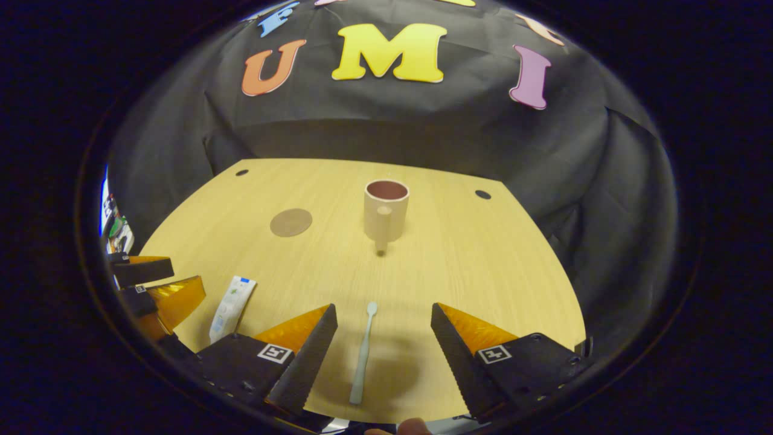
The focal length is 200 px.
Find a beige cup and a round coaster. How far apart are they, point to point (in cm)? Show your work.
Beige cup: at (388, 194), depth: about 36.2 cm
Round coaster: at (291, 222), depth: about 39.2 cm
Difference in the image plane: about 21.2 cm
Depth difference = 39.2 - 36.2 = 3.0 cm
Total distance = sqrt(difference in the image plane^2 + depth difference^2) = sqrt(21.2^2 + 3.0^2) = 21.4 cm
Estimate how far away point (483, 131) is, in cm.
48.1
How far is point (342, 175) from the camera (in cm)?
56.8
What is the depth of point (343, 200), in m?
0.463
